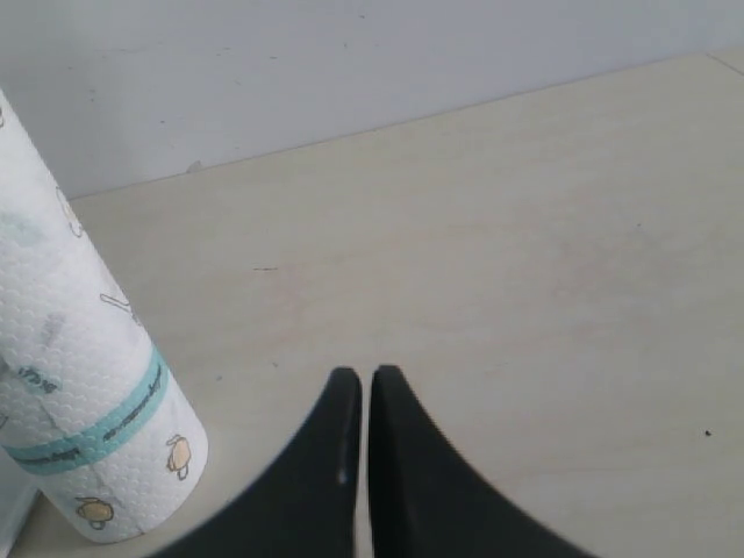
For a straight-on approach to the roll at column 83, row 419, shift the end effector 5.1 inches to the left and 3.6 inches down.
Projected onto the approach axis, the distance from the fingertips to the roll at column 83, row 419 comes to 4.8 inches.
